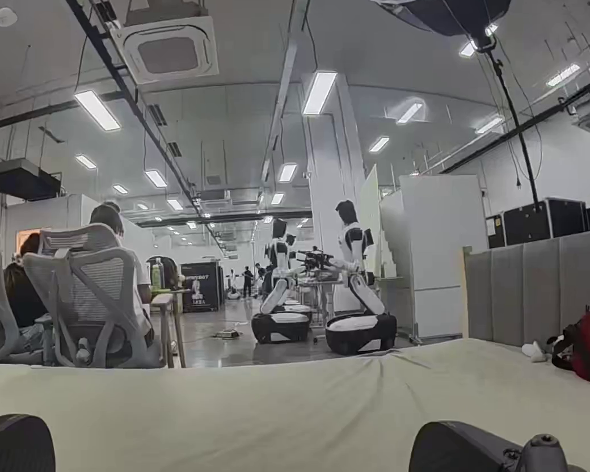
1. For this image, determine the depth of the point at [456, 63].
Depth: 6.05 m.
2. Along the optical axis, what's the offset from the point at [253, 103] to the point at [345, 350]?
Around -4.11 m, I think.
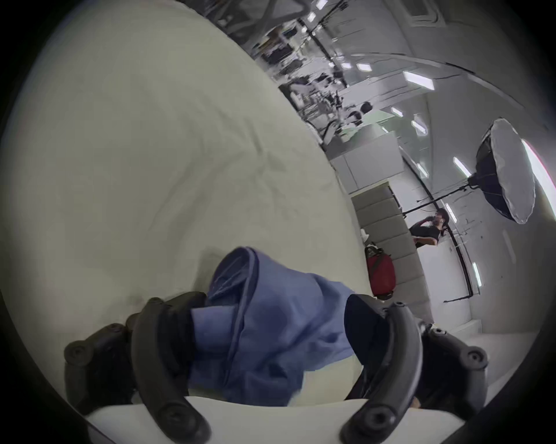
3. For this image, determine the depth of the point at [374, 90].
Depth: 3.72 m.
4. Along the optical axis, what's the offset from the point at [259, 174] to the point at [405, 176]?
Around 5.98 m, I think.
